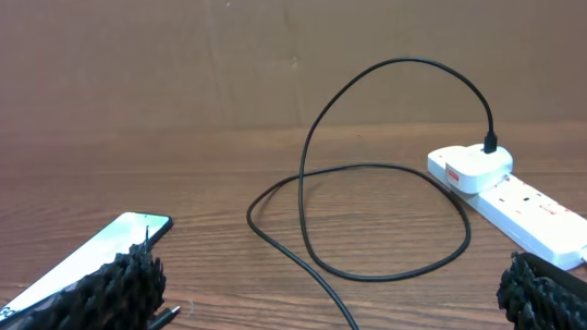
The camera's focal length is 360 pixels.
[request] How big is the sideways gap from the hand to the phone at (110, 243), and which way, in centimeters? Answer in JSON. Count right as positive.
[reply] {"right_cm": -25.7}
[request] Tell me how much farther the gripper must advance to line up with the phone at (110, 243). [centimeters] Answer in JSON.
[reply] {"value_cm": 23.2}
